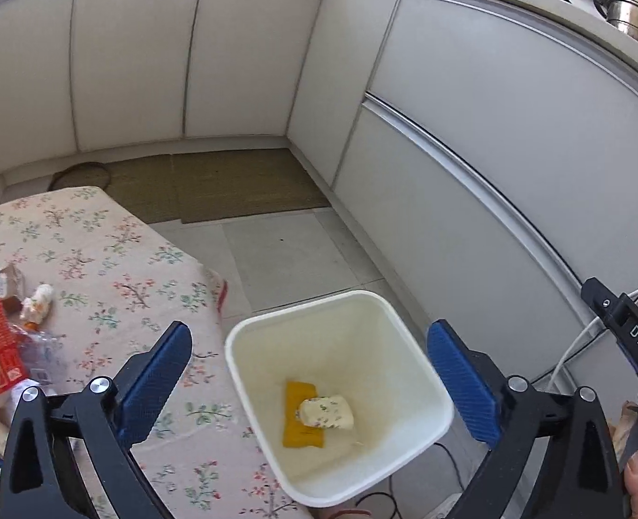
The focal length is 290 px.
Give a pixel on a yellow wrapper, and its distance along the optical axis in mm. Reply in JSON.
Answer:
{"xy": [300, 426], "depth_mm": 463}

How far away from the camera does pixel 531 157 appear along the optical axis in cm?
35.0

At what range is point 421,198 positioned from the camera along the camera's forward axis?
577 millimetres

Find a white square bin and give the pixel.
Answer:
(410, 447)

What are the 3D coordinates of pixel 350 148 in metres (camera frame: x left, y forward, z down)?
(-0.087, 0.753, -0.305)

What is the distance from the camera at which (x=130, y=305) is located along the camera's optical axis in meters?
0.282

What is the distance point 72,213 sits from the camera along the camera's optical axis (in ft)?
1.066

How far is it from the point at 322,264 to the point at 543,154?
0.590 meters

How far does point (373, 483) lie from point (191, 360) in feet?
0.741

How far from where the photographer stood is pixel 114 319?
0.264m

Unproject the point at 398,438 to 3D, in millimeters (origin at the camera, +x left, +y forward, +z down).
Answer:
(-119, 363, 269)

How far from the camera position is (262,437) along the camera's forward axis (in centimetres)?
23.3

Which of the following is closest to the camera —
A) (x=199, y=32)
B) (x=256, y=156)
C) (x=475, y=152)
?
(x=475, y=152)

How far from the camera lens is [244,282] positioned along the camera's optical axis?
2.201 feet

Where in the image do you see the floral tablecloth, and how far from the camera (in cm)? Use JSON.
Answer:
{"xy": [124, 275], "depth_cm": 30.4}

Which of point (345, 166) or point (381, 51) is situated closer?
point (381, 51)

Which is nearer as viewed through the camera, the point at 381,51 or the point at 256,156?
the point at 381,51

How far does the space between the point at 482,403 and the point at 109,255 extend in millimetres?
414

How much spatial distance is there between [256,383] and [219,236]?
0.433 metres

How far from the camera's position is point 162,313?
291mm

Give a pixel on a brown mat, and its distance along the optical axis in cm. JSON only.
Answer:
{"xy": [218, 186], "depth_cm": 87.8}

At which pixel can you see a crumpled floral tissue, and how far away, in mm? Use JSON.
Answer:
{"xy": [327, 413], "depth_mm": 472}
